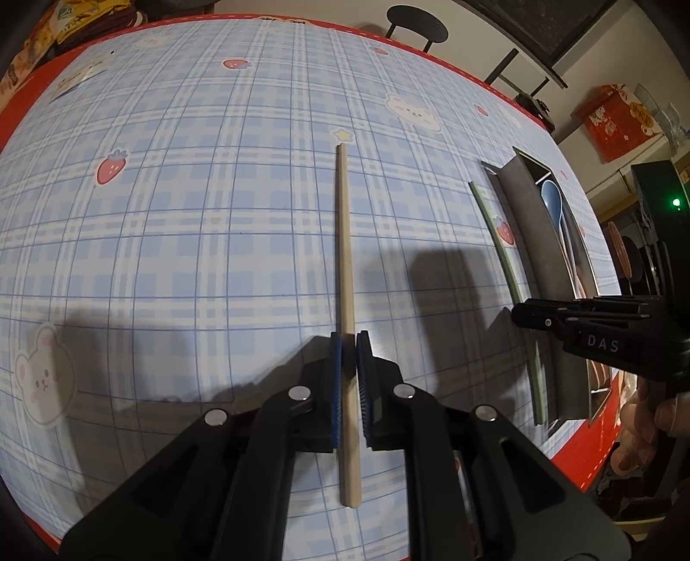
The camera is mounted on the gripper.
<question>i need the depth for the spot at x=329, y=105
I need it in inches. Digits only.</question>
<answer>7.6</answer>
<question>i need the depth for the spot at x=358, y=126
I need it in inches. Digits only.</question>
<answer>7.6</answer>
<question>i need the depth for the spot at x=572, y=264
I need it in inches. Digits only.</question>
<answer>8.2</answer>
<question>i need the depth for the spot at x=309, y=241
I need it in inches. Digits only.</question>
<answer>5.7</answer>
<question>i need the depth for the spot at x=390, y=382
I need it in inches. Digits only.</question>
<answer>3.4</answer>
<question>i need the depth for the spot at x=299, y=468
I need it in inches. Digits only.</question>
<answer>4.0</answer>
